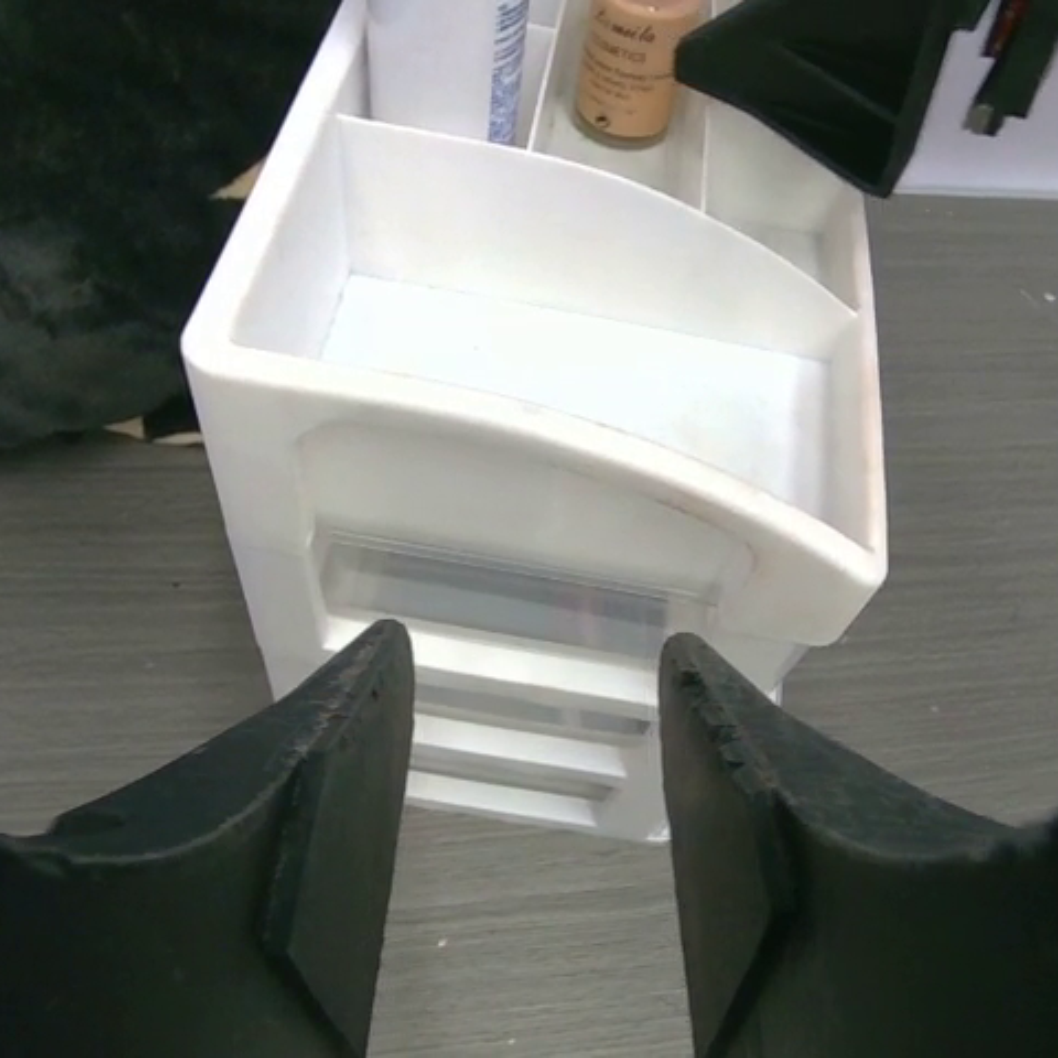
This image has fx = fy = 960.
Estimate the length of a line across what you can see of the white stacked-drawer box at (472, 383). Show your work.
Real size: about 17.8 cm
Endpoints: (240, 221), (836, 638)
Apparent size = sqrt((836 - 240)^2 + (638 - 221)^2) = 727 px
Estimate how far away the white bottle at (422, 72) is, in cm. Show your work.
Real size: about 4.2 cm
Endpoints: (369, 72), (521, 72)
Apparent size = 521 - 369 = 152 px
Depth = focal length * real size / apparent size = 960 * 4.2 / 152 = 26.5 cm
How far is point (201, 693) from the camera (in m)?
0.429
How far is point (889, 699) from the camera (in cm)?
47.0
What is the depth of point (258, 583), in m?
0.266
